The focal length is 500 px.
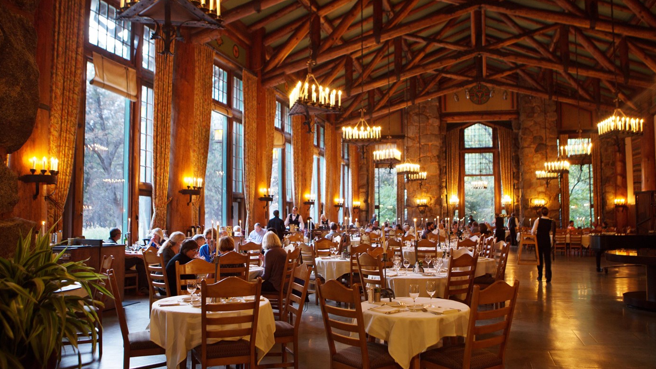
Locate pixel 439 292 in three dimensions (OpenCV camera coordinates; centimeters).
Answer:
(131, 128, 580)

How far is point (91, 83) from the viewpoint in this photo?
8.76 m

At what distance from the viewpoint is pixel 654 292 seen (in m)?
6.97

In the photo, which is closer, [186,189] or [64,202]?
[64,202]

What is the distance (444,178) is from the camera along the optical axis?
23983 millimetres

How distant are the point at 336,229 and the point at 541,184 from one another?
11.4 metres

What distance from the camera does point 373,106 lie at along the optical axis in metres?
20.6

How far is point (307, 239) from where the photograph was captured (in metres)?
13.1

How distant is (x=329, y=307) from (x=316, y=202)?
16.6 metres

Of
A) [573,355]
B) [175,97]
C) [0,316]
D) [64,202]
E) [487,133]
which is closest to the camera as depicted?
[0,316]

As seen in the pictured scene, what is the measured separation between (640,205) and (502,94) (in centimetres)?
858

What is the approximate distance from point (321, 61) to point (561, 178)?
1298cm

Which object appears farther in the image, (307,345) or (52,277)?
(307,345)

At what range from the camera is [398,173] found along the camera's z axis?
693 inches

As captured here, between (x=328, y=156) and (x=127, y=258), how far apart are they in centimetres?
1295

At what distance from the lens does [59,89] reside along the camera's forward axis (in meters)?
7.70

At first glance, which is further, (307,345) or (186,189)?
(186,189)

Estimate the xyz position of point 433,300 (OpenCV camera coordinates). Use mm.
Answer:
(897, 988, 4182)

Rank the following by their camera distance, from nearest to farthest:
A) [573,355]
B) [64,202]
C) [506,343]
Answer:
[506,343] → [573,355] → [64,202]

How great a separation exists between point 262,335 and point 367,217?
21329 millimetres

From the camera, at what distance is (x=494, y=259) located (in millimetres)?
7943

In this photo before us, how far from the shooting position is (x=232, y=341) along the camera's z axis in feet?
12.4

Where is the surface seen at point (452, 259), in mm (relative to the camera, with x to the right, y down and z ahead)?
(1366, 817, 5388)
